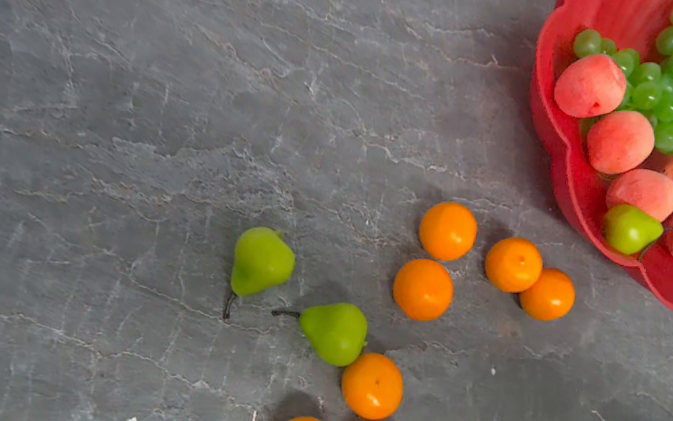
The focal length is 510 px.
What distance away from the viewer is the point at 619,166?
14.81 inches

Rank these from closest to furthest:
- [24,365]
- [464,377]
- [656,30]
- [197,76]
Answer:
1. [24,365]
2. [197,76]
3. [464,377]
4. [656,30]

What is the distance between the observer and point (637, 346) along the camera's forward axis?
0.39 m

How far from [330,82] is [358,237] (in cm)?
8.8

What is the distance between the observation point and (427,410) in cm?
29.5

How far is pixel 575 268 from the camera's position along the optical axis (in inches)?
14.80

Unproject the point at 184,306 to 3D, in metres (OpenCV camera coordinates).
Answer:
(-0.076, 0.045, 0.244)

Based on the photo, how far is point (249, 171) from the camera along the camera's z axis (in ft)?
0.90

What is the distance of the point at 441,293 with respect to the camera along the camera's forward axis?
0.28 m

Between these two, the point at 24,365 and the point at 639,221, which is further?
the point at 639,221

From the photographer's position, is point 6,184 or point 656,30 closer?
point 6,184

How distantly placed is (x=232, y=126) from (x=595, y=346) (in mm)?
295

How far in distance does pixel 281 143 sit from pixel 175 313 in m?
0.11

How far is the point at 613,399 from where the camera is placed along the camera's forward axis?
36.9 centimetres

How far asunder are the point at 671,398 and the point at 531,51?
27.3cm

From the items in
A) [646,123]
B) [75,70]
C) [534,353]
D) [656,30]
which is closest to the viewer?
[75,70]

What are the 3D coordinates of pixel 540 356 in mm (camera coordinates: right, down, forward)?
(138, 95, 344)

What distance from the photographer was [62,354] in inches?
8.44

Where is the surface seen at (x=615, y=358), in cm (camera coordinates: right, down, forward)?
(20.6, 10.5, 37.8)

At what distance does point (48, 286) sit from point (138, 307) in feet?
0.13

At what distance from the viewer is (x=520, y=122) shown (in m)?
0.38

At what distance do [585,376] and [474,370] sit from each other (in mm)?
101

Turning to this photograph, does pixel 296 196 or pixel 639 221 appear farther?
pixel 639 221
